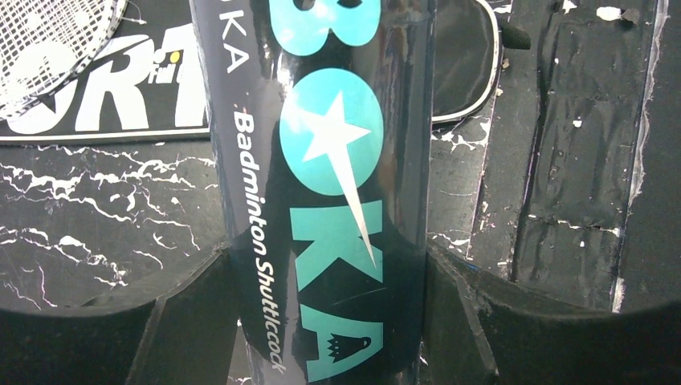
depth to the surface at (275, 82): 7.2 cm
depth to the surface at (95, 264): 33.0 cm
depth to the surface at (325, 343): 9.7 cm
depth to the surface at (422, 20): 7.3 cm
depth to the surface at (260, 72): 7.2 cm
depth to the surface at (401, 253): 9.2 cm
